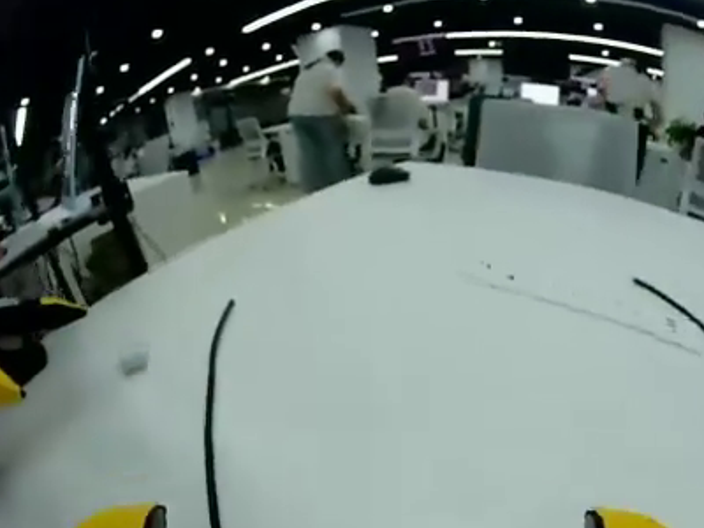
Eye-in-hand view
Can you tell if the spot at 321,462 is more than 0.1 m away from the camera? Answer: Yep
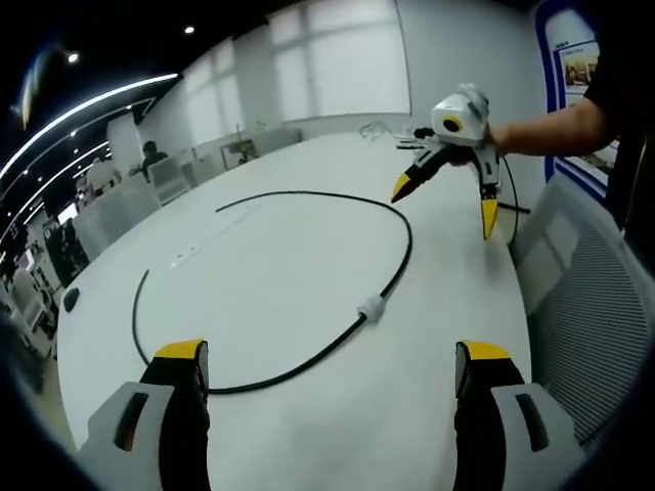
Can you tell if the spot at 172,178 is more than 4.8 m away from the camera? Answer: Nope
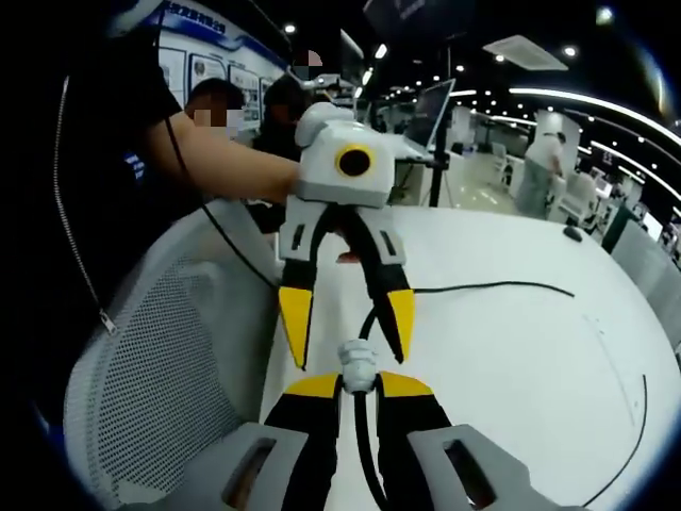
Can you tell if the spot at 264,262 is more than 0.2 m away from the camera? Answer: Yep
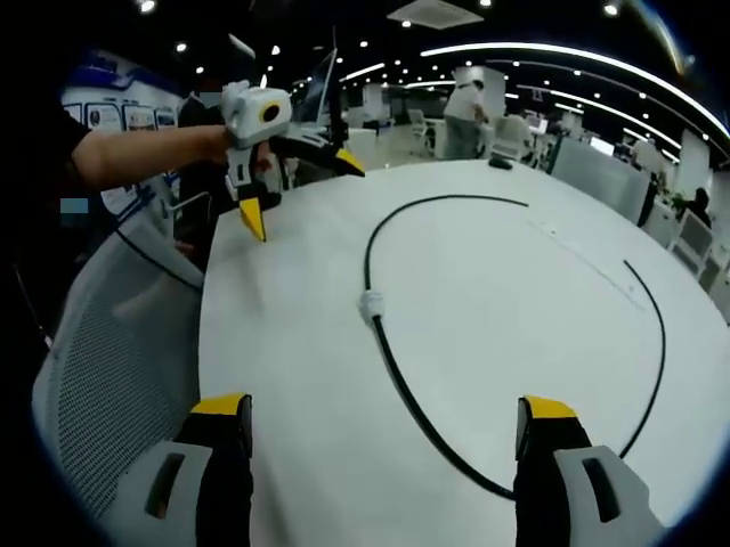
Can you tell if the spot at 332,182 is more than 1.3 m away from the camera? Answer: Nope
